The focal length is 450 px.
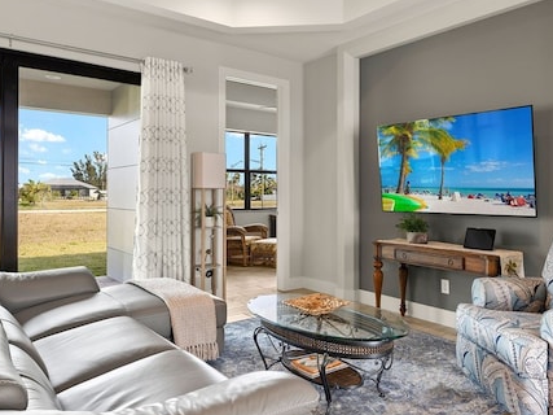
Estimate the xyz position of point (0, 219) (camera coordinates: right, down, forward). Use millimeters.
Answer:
(-2221, 97, 3928)

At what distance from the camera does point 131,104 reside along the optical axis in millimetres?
4546

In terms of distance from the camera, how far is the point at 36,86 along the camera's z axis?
13.4 feet

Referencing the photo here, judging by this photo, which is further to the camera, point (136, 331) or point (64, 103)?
point (64, 103)

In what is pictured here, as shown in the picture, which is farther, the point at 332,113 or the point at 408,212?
the point at 332,113

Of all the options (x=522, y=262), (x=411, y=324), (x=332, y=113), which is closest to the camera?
(x=522, y=262)

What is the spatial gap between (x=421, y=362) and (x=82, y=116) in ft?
11.7

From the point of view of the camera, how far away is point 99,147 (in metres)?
4.39

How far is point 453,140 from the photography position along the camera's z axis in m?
3.68

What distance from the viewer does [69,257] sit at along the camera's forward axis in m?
4.23

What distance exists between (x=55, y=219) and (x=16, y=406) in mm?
3320

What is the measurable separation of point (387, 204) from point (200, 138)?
2084mm

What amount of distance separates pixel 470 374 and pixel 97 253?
3.36 m

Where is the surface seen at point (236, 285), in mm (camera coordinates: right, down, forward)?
(-495, 996, 5883)

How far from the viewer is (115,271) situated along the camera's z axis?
4.52m

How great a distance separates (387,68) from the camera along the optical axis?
4.53 metres

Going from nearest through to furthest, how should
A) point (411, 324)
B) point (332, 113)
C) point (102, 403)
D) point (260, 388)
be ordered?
point (260, 388)
point (102, 403)
point (411, 324)
point (332, 113)

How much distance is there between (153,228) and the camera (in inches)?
173

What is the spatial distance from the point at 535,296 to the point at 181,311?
2278mm

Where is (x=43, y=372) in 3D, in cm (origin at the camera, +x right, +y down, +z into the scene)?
(-91, 65, 189)

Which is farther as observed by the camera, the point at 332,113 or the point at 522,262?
the point at 332,113

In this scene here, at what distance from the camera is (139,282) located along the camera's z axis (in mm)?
3477

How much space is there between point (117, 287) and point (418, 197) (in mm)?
2594
